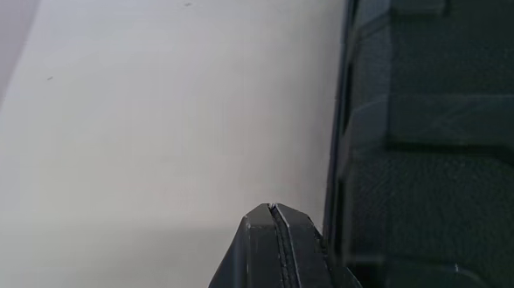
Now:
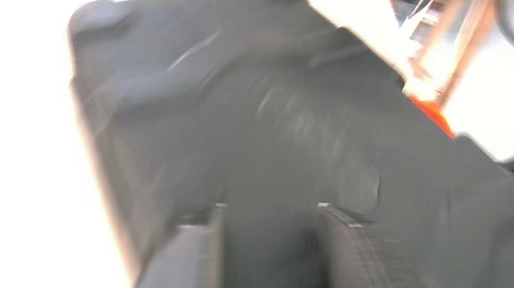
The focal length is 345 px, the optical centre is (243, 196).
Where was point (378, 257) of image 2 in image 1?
moved
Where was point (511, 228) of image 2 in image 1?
out of view
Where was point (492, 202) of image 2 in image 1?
out of view
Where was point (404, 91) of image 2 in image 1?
out of view
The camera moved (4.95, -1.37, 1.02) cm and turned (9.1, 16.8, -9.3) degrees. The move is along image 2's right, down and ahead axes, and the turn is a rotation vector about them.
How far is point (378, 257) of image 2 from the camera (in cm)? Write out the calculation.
Same point in image 1: it moved, so can't triangulate
Depth ≈ 7.0 cm
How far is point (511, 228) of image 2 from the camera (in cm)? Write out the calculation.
Same point in image 1: out of view, so can't triangulate
Depth ≈ 14.6 cm
